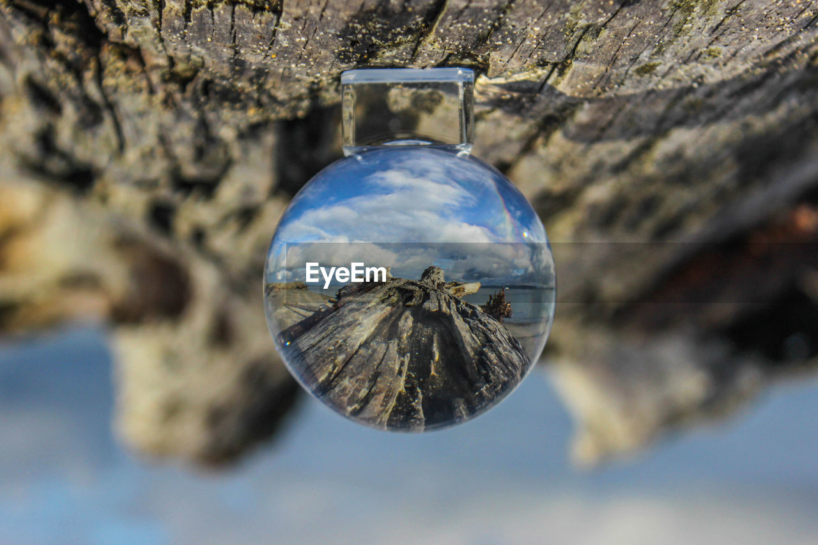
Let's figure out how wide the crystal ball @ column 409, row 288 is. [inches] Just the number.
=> 3.1
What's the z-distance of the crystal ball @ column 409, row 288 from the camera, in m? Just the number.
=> 0.170
